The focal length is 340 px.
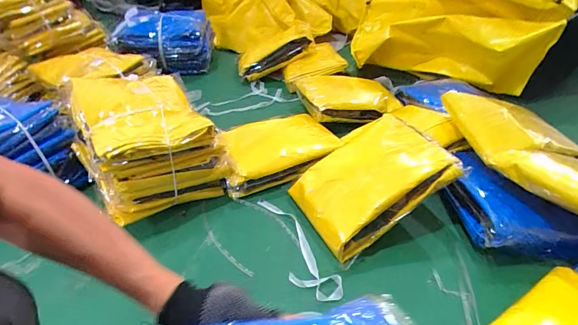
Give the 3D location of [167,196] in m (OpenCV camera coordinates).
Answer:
(-0.277, 0.078, 0.775)

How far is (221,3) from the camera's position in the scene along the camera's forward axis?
174.2cm

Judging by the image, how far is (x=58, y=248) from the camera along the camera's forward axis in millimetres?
332

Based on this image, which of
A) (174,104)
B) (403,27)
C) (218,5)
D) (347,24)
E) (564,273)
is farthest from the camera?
(347,24)

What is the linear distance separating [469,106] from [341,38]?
1061mm

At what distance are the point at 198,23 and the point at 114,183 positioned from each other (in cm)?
101.5

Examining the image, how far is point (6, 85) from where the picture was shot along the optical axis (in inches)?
46.06

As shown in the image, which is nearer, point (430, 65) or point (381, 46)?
point (381, 46)

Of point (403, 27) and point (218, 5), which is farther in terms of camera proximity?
point (218, 5)

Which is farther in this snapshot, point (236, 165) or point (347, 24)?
point (347, 24)

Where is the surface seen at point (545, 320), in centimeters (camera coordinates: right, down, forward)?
(40.2, 24.8, 53.1)

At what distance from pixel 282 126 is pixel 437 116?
0.43 m

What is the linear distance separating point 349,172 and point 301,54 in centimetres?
72.1

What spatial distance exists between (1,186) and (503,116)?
37.38 inches

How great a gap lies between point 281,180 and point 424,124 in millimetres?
415

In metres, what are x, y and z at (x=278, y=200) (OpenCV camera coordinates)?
(-0.026, 0.097, 0.851)

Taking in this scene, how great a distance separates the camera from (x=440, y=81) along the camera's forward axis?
47.36 inches

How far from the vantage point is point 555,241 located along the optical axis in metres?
0.66

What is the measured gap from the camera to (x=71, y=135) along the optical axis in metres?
0.89

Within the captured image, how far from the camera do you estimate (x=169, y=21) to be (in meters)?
1.42

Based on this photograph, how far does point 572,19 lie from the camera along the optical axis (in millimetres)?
1031

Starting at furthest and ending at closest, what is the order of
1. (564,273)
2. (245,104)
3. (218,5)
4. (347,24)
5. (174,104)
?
(347,24) > (218,5) > (245,104) > (174,104) > (564,273)

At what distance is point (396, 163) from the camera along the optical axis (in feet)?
2.36
